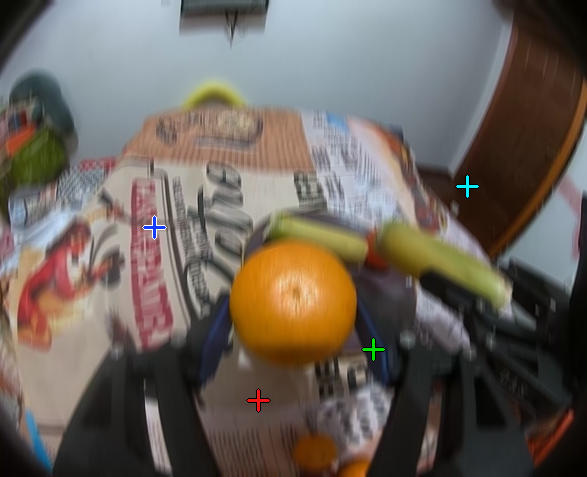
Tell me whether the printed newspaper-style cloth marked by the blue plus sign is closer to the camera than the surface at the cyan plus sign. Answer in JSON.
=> {"value": true}
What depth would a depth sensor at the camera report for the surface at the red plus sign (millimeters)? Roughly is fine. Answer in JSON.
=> {"value_mm": 145}
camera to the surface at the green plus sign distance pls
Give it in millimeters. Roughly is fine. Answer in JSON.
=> {"value_mm": 78}
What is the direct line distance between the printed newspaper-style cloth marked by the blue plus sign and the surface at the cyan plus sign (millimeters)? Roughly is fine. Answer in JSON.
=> {"value_mm": 2266}
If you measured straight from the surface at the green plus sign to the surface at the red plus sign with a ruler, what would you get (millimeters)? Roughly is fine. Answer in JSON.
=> {"value_mm": 125}
